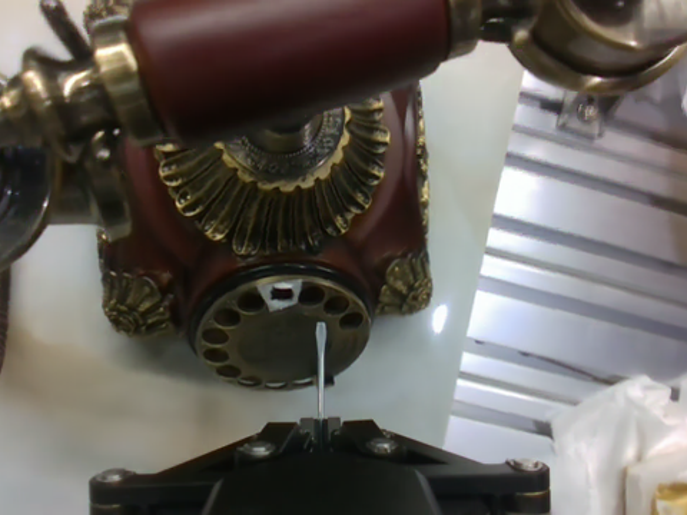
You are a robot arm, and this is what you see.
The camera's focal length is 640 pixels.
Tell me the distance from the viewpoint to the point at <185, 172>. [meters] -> Around 0.266 meters.
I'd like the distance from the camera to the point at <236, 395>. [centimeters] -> I'd estimate 38.3 centimeters.
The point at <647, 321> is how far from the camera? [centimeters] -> Depth: 42.8 centimeters.
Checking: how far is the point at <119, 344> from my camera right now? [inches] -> The point at <119, 344> sits about 14.7 inches away.
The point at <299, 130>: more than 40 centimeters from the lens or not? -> No
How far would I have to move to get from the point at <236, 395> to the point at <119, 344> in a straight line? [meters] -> My estimate is 0.074 meters.
